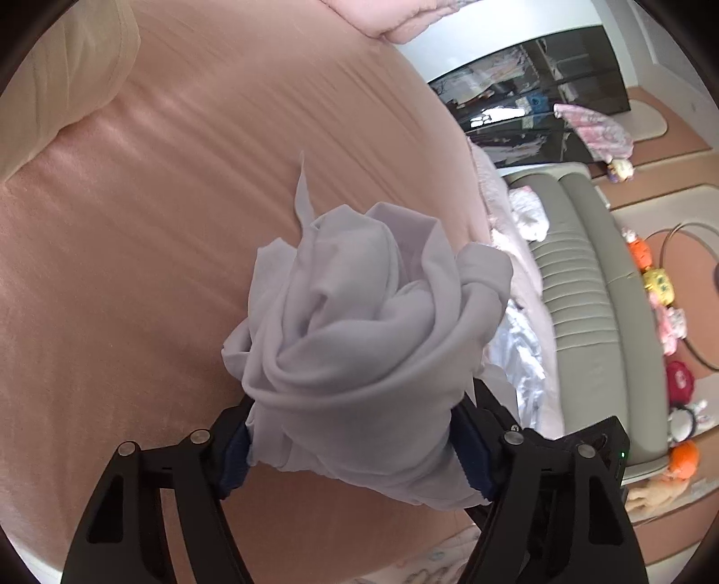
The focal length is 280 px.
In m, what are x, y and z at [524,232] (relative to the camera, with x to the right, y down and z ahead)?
(0.687, -0.300, 0.947)

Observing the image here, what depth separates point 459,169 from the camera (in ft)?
1.91

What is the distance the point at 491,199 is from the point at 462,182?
0.32 meters

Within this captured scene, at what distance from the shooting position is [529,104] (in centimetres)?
123.1

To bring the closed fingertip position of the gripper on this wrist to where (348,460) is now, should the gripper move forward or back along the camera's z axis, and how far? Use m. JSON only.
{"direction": "back", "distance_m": 0.055}

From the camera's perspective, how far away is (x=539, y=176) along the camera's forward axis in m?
1.11

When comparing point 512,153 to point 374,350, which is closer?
point 374,350

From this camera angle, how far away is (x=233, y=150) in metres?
0.13

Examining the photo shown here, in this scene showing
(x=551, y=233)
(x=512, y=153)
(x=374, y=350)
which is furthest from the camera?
(x=512, y=153)

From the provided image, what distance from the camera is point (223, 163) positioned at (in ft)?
0.41

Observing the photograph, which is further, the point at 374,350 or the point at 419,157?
the point at 419,157

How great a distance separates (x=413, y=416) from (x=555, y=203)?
4.608ft

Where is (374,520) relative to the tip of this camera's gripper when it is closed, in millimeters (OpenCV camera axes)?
(13, 106, 12)

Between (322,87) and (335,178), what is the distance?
0.13 m

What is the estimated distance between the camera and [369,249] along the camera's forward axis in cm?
7.8

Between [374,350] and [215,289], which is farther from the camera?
[215,289]

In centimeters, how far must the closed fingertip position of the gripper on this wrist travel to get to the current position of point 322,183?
13.6

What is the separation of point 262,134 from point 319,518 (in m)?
0.23

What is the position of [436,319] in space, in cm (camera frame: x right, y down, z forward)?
(2.3, 0.4, 7.6)

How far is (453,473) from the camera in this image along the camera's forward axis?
85 millimetres

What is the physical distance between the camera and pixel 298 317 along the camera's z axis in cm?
7.8

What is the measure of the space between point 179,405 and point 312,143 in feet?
0.64

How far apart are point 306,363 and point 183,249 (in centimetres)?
8.4

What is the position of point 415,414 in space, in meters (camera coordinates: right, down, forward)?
(0.017, 0.030, 0.073)

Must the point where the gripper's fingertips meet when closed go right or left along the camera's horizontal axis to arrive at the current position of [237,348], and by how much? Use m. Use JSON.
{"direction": "left", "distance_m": 0.046}

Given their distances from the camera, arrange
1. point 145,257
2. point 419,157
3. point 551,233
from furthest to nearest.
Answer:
point 551,233
point 419,157
point 145,257

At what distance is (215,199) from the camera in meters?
0.12
